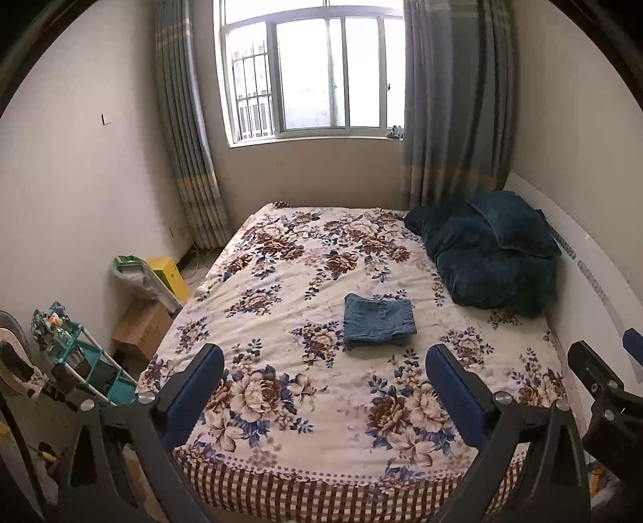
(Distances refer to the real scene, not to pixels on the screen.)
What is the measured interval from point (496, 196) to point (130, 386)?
2556mm

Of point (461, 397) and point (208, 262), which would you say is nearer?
point (461, 397)

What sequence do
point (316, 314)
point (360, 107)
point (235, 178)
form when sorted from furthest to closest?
point (235, 178) > point (360, 107) > point (316, 314)

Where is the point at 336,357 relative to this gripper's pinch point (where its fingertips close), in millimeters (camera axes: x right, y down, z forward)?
(47, 264, 710)

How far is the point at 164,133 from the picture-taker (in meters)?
1.551

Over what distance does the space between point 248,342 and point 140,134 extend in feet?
5.866

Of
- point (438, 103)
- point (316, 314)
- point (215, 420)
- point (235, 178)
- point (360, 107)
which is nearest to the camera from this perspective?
point (215, 420)

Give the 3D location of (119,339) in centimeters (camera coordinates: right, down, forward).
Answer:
(-137.7, 44.7, 119.6)

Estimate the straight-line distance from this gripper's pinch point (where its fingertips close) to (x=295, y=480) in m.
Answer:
0.659

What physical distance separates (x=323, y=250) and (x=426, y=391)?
0.881 meters

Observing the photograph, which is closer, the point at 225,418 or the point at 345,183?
the point at 225,418

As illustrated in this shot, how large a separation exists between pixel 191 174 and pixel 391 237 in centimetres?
168.0

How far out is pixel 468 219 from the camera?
3.659 feet

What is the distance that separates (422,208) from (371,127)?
0.791 meters

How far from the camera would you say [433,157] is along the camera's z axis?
1485mm

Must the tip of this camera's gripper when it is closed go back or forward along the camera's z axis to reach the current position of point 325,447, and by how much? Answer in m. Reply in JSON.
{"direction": "forward", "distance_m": 0.459}

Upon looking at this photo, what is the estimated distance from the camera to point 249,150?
1766 millimetres

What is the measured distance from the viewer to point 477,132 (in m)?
1.294

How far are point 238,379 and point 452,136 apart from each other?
74.41 inches

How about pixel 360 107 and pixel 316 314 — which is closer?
pixel 316 314

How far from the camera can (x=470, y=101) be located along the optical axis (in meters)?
1.154

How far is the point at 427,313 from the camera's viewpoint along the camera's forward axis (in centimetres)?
97.1

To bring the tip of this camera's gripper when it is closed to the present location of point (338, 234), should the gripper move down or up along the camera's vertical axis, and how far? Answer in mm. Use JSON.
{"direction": "up", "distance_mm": 262}

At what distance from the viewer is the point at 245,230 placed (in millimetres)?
1575

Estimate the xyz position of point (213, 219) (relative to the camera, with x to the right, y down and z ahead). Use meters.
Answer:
(-0.995, -0.488, 2.047)

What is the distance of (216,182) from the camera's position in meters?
1.865

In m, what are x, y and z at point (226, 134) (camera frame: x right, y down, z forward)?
(-0.800, -1.133, 1.689)
